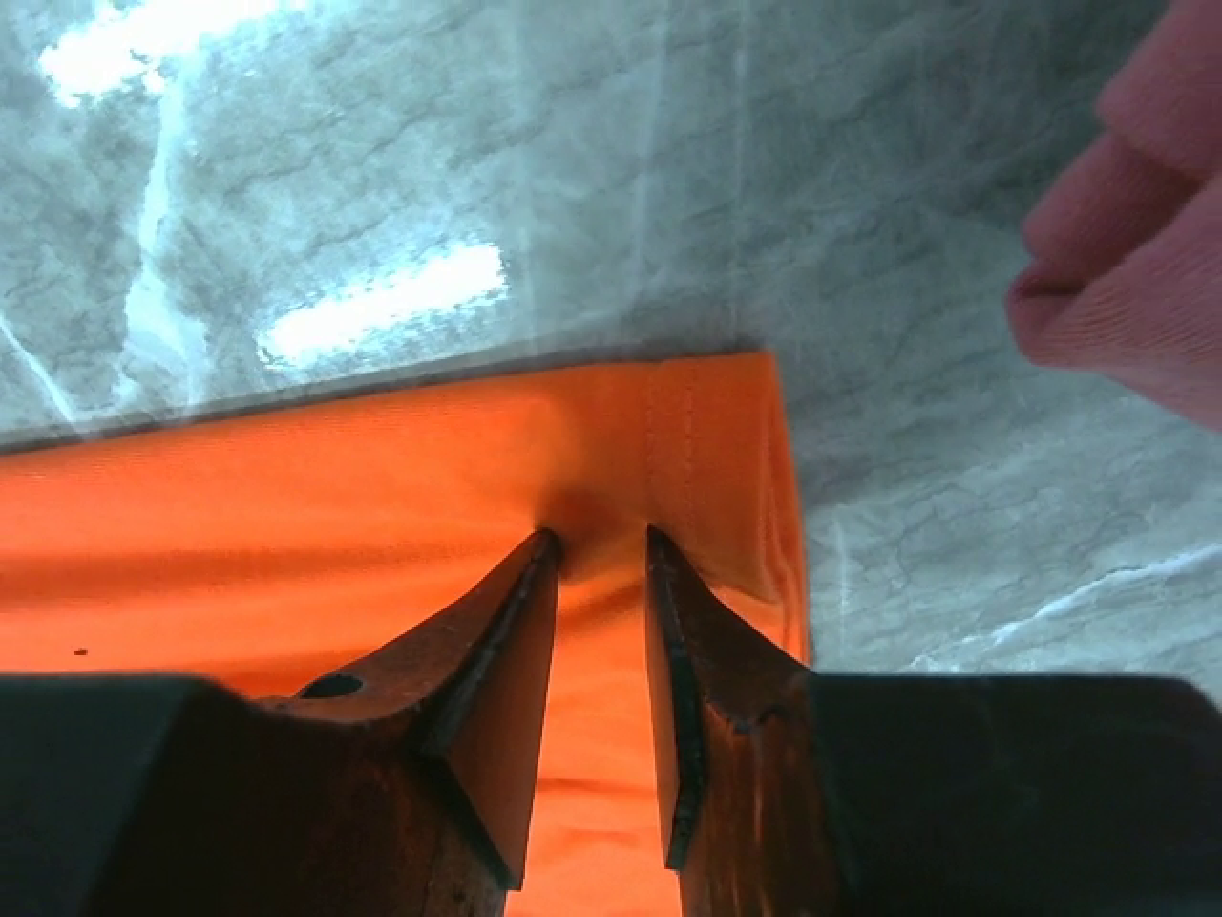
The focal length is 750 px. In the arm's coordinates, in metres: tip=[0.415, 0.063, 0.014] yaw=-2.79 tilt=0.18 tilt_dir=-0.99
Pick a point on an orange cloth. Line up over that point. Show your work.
Orange cloth: at (249, 553)
Spot straight below the gripper: (599, 547)
Gap right in the picture: about -0.073 m
Gap up in the picture: about -0.004 m
Picture right, in the arm's axes = (cos(yaw), sin(yaw)) = (cos(-2.79), sin(-2.79)) = (-0.939, -0.344)
Picture up, in the arm's axes = (-sin(yaw), cos(yaw)) = (0.344, -0.939)
Move = gap right * picture right + gap up * picture up = -0.073 * (-0.939, -0.344) + (-0.004) * (0.344, -0.939) = (0.067, 0.029) m
Goal = tip + move = (0.415, 0.063) + (0.067, 0.029) = (0.482, 0.092) m
Length of the move = sqrt(0.067^2 + 0.029^2) = 0.073 m
Lined up before the move (within 0.02 m)? 0.073 >= 0.02, so no
